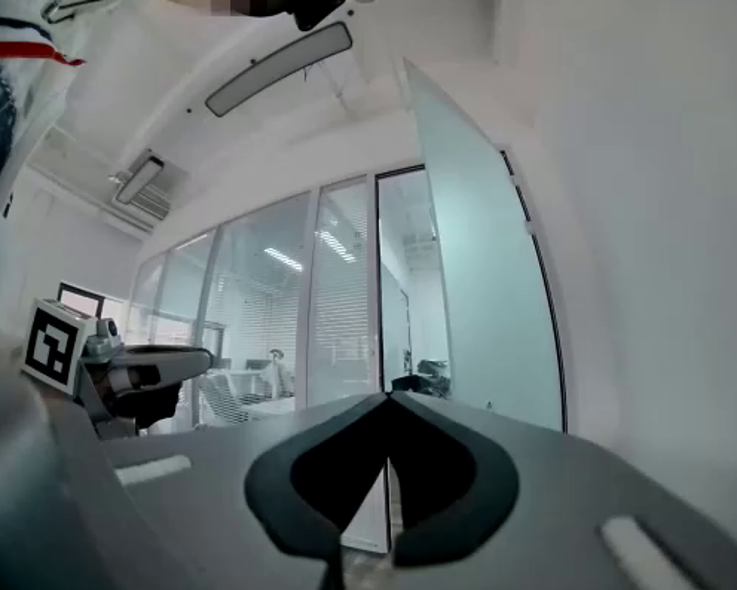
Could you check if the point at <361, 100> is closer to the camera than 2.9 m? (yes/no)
yes

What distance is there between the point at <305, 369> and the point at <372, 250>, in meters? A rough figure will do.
0.73 m

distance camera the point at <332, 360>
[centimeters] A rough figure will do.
114 cm

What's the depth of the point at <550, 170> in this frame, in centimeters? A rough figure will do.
90 cm

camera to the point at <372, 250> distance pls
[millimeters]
1214 mm

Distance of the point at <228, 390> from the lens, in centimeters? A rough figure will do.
135 cm

